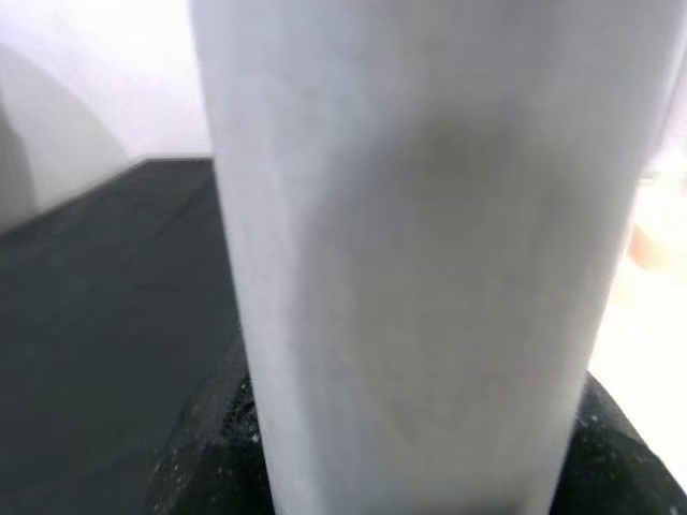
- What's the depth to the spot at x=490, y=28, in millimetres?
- 38 mm
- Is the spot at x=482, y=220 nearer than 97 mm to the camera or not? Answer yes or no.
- Yes
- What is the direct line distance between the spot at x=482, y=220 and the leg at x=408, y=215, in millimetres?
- 8 mm
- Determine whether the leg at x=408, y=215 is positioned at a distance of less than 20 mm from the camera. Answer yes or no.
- No
